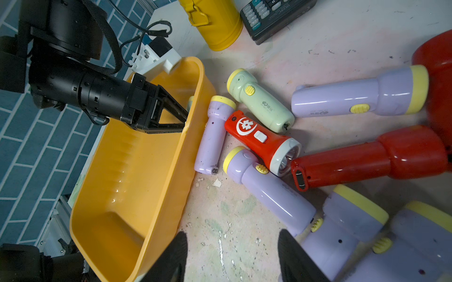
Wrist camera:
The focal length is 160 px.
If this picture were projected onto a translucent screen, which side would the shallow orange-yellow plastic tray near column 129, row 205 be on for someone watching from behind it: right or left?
right
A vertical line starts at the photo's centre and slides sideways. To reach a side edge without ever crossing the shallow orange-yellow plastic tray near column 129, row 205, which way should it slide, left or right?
right
